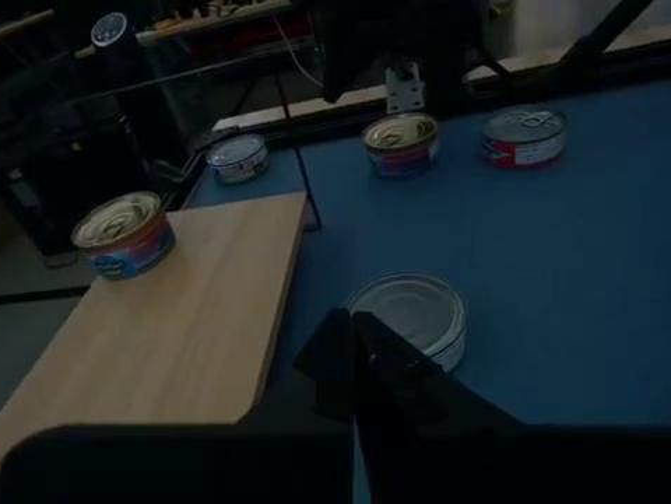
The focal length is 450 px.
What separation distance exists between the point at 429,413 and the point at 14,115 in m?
3.620

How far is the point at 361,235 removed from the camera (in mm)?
449

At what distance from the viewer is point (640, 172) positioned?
429 millimetres

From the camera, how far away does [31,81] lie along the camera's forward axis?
295.4 centimetres

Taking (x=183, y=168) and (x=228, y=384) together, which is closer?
(x=228, y=384)

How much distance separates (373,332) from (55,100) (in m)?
3.789

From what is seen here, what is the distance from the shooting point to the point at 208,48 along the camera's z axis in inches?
129.08

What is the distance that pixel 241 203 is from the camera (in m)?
0.464

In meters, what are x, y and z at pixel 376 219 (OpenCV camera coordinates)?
(0.042, -0.033, 0.466)

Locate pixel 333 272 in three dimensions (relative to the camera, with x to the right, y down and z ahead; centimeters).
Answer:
(-0.2, 1.9, 41.6)

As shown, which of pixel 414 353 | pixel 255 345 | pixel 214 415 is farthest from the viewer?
pixel 255 345

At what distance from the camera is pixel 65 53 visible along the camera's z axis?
3163 millimetres

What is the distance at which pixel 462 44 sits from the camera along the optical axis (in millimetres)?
543

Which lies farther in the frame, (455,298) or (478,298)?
(478,298)

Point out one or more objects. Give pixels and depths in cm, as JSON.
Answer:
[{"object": "shelf", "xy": [169, 329], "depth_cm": 33.7}, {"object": "blue table", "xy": [594, 266], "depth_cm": 35.1}, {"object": "silver-lidded can", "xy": [410, 311], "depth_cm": 31.6}]

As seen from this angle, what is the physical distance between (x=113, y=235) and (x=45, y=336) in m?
1.832

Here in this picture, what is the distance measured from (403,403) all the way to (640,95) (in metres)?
0.618

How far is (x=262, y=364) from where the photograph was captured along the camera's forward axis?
0.291 m
